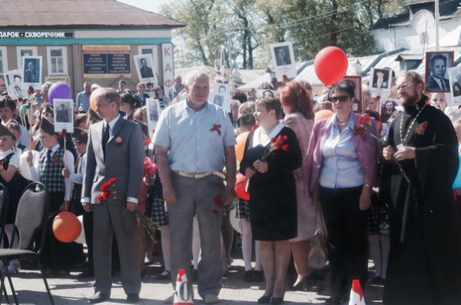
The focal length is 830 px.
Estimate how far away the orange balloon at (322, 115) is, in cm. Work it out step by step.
Edge pixels: (314, 119), (333, 112)
Physical size ≈ 21.2 cm
Size in pixels = √((333 - 314)² + (119 - 112)²) = 20 px
Distance = focal length · physical size / size in pixels = 830 · 21.2 / 20 = 879.8 cm
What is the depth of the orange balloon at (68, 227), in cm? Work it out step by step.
Edge pixels: (66, 210), (66, 243)
Physical size ≈ 33.1 cm
Size in pixels = 243 - 210 = 33 px
Distance = focal length · physical size / size in pixels = 830 · 33.1 / 33 = 832.5 cm
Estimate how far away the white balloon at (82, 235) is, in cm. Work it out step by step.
Edge pixels: (80, 215), (83, 245)
Physical size ≈ 34.2 cm
Size in pixels = √((83 - 80)² + (245 - 215)²) = 30 px
Distance = focal length · physical size / size in pixels = 830 · 34.2 / 30 = 946.2 cm
